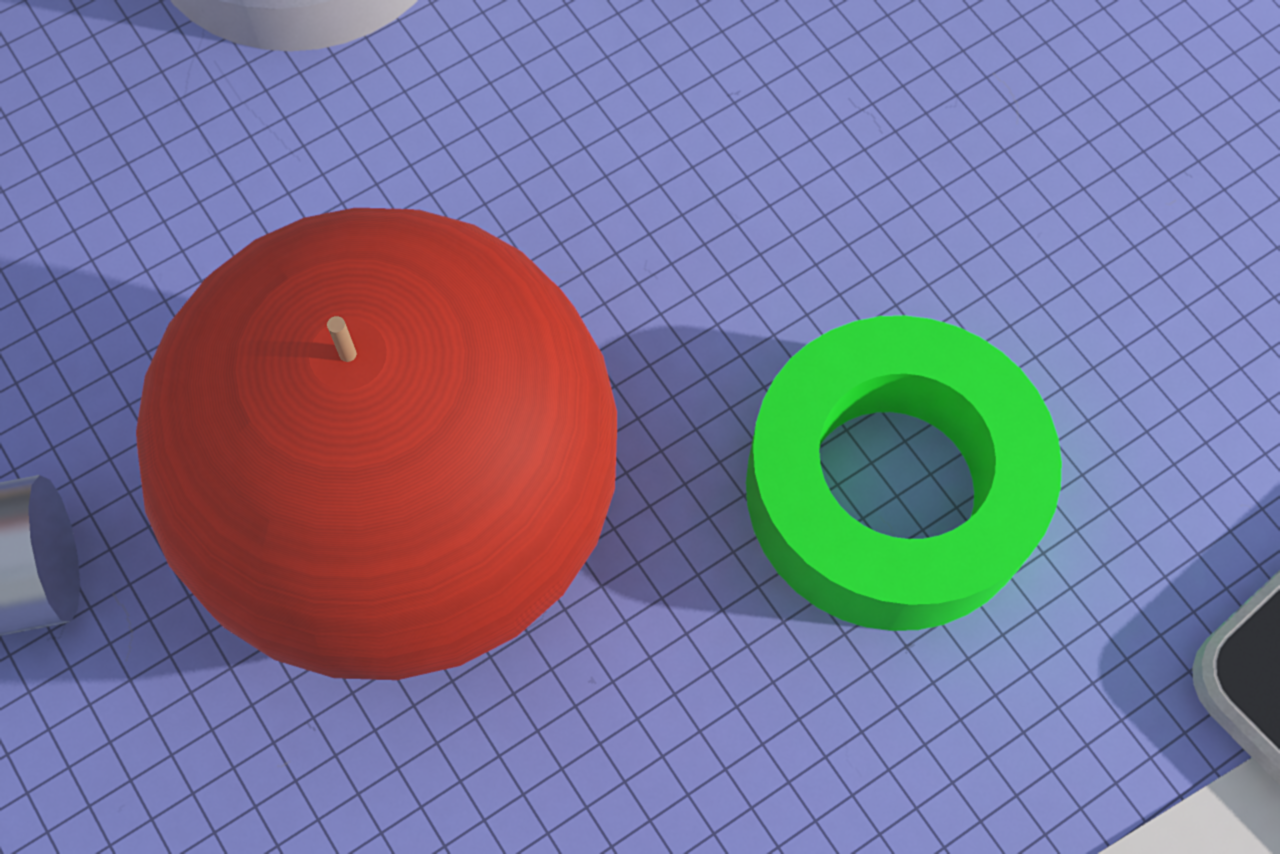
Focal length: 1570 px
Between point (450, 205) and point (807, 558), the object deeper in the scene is point (450, 205).
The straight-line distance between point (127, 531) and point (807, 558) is 128 millimetres.
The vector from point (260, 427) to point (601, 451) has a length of 54 millimetres.
